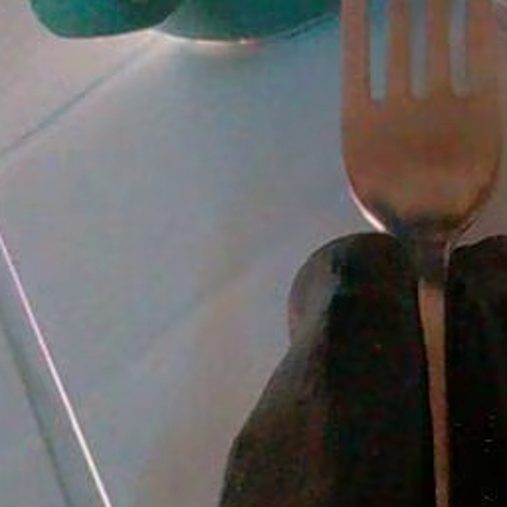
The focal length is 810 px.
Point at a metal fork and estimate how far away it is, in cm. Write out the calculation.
Pixel: (420, 153)
Opposite edges: (356, 199), (486, 197)
Apparent span = sqrt((486 - 356)^2 + (199 - 197)^2) = 130 px
Real span ≈ 1.9 cm
Distance = focal length * real span / apparent span = 810 * 1.9 / 130 = 11.8 cm
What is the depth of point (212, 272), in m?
0.12
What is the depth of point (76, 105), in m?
0.17
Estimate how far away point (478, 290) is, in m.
0.09
